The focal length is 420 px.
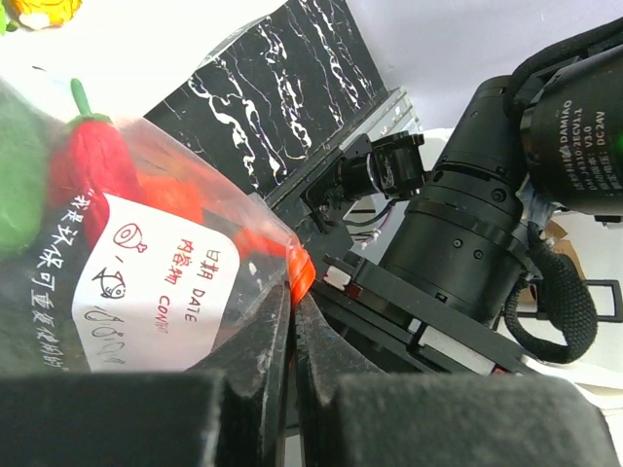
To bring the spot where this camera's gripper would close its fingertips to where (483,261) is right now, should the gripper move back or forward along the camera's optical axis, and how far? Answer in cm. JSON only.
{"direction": "forward", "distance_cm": 2.3}

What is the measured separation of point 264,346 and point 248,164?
0.44m

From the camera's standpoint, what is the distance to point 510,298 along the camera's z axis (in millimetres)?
184

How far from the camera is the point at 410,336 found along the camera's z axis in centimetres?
16.8

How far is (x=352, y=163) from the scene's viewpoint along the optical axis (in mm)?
601

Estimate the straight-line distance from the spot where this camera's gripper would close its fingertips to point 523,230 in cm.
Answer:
10.0

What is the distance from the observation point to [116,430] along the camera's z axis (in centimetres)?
3.1

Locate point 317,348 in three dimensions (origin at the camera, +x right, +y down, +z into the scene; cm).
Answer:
(0.1, 2.4, 8.6)

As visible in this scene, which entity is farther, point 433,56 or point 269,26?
point 433,56

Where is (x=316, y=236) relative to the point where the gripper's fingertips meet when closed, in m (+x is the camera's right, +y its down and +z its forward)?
(0.014, -0.015, 0.430)

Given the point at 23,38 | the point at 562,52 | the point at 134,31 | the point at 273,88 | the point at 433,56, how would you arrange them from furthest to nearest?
the point at 433,56 → the point at 273,88 → the point at 134,31 → the point at 23,38 → the point at 562,52

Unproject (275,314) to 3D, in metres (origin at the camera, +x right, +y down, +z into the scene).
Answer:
(-0.009, 0.021, 0.109)

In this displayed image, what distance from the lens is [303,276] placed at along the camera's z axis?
0.14 m

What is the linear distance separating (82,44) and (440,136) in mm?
391

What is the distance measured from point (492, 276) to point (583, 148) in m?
0.06

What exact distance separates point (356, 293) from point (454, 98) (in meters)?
0.71

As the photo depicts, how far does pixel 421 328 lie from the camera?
6.63 inches

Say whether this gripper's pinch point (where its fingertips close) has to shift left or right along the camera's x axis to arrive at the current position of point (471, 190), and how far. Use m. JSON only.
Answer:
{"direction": "right", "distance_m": 0.074}

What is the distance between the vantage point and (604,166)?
0.14m

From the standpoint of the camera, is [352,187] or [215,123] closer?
[215,123]

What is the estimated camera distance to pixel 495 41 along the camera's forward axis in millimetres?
690

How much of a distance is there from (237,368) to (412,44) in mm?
792

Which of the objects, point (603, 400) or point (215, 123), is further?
point (215, 123)

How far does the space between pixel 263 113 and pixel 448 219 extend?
405 mm

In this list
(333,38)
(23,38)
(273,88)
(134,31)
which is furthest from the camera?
(333,38)

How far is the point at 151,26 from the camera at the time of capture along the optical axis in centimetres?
42.8

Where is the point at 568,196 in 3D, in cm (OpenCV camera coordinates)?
(9.7, -1.4, 16.2)
